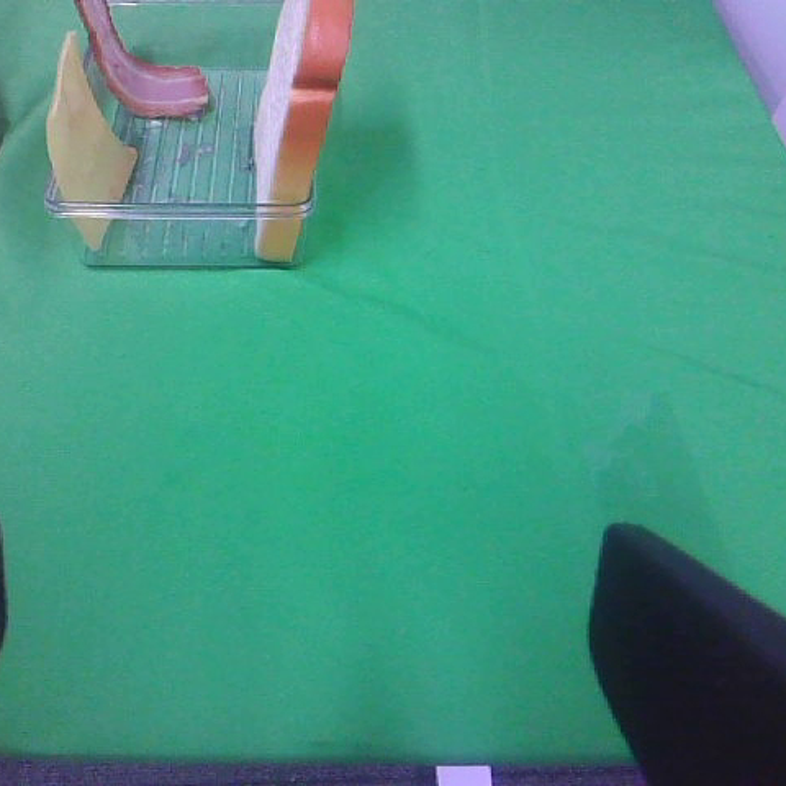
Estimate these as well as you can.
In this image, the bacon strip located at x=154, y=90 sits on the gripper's left.
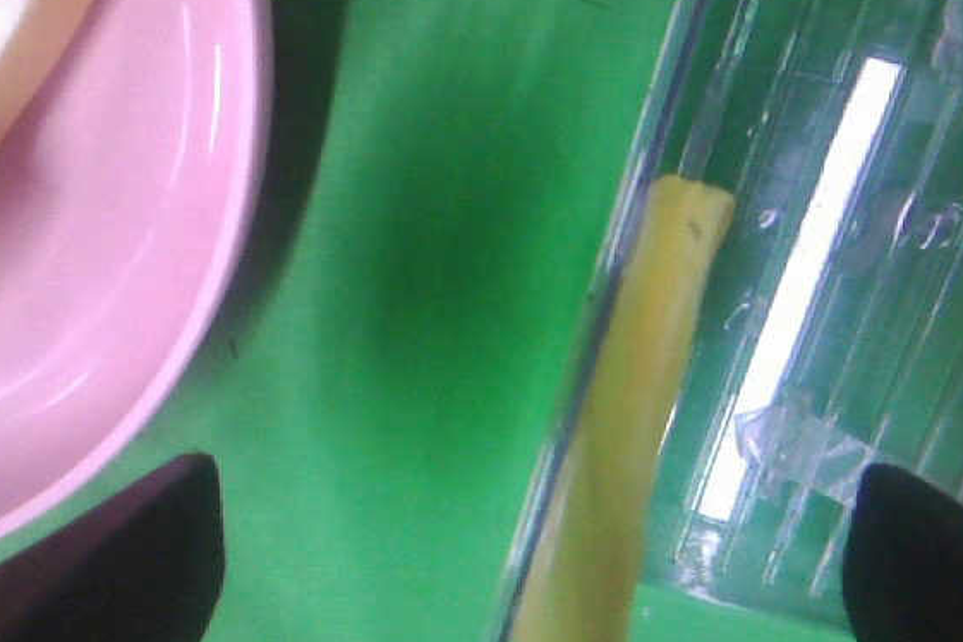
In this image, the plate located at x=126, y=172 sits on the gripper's left.
